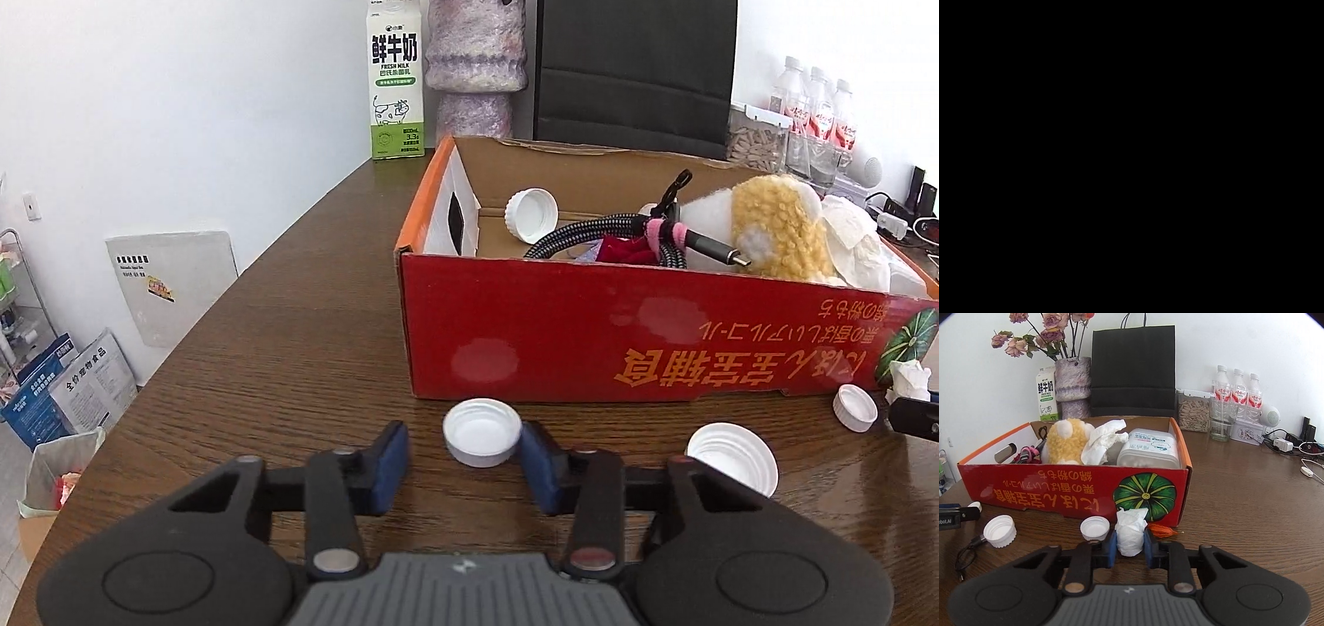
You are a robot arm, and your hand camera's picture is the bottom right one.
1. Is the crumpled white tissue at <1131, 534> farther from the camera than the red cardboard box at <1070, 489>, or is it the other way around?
the red cardboard box
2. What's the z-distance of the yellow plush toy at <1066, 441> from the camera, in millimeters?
~198 millimeters
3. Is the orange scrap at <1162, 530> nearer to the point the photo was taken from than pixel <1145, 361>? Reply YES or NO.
YES
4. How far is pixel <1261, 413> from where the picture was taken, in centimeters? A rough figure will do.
~51 centimeters
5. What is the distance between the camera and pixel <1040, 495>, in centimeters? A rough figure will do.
~19 centimeters
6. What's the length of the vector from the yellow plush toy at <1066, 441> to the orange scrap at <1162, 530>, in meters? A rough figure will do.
~0.14 meters
